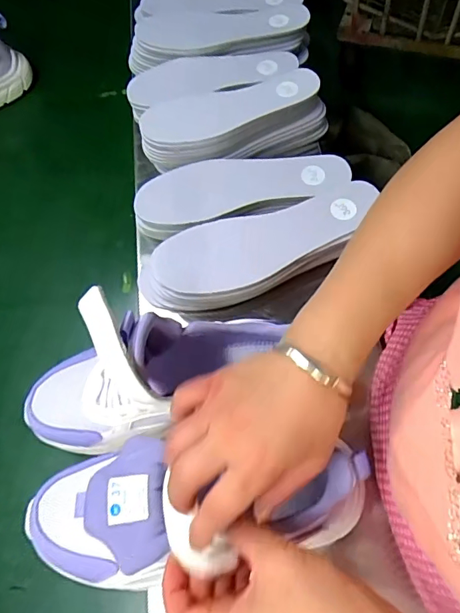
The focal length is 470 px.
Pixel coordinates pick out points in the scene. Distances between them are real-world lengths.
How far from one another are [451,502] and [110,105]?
663mm

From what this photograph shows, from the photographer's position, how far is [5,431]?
0.492 metres

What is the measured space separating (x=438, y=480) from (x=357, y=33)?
1.683m

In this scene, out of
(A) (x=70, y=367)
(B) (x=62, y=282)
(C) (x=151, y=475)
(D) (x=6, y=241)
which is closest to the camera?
(C) (x=151, y=475)

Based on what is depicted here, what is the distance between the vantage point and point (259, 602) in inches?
10.75

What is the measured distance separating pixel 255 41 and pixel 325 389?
1.641 ft

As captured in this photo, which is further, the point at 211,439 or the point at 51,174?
the point at 51,174

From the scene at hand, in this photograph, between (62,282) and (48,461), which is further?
(62,282)

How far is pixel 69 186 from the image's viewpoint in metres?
0.659

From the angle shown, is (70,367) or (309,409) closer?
(309,409)

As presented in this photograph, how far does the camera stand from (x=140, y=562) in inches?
13.15

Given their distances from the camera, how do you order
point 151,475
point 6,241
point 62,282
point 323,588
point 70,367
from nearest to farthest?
point 323,588
point 151,475
point 70,367
point 62,282
point 6,241

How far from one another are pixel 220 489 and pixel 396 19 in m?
1.741

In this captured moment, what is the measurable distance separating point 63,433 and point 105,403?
2.05 inches

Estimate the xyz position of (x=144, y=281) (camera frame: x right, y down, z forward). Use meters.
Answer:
(-0.087, -0.028, 0.491)

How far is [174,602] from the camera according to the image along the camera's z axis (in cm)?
30.2

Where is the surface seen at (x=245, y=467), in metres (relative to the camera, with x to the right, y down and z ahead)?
(0.009, 0.084, 0.267)

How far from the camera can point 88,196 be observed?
637 mm

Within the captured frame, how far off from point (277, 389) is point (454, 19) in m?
1.657

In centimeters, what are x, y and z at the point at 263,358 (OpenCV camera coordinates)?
(2.1, 3.0, 29.5)

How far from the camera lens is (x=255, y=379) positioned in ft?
0.944

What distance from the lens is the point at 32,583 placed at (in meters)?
0.453

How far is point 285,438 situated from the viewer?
264 millimetres
